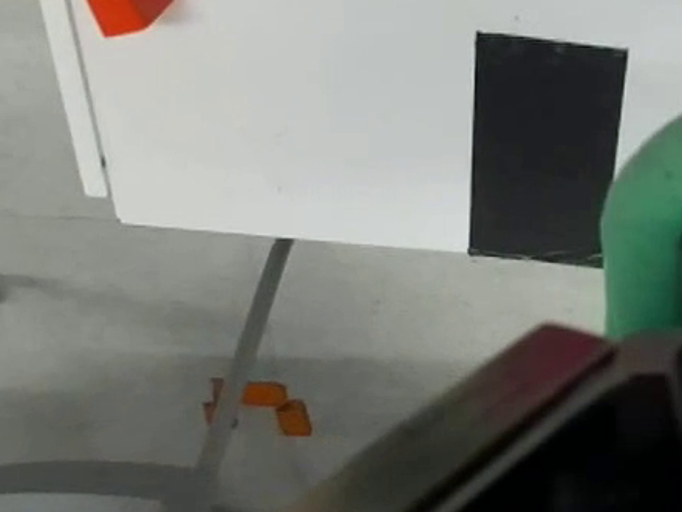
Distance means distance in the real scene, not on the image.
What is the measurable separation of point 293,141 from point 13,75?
110.1 cm

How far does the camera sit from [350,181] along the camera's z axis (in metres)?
0.398

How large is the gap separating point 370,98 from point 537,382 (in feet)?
0.871

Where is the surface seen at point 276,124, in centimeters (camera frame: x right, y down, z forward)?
(-2.1, -4.4, 39.3)

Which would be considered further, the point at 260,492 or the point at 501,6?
the point at 260,492

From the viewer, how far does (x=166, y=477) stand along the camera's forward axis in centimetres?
117.9

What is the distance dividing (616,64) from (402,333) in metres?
1.173

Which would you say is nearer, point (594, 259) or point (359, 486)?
point (359, 486)

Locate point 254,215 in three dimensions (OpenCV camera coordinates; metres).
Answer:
(-0.029, -0.015, 0.418)

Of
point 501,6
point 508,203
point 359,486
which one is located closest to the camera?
point 359,486

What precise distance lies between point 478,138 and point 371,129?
36 mm

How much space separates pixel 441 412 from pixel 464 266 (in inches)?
51.30

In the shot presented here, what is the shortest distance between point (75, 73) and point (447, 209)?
130 millimetres

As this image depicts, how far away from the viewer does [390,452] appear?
111 mm

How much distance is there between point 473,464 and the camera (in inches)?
4.21

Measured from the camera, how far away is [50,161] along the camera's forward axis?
148.3cm

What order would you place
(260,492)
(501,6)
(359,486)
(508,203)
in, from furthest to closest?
(260,492) > (508,203) > (501,6) > (359,486)

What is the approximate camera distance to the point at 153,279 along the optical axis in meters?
1.552

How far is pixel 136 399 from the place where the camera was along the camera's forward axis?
1.692 metres

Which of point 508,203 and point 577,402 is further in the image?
point 508,203

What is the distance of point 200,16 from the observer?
0.376m

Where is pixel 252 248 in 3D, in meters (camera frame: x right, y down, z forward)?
(-0.105, -0.011, 1.480)

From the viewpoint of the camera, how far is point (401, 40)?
36.0 cm
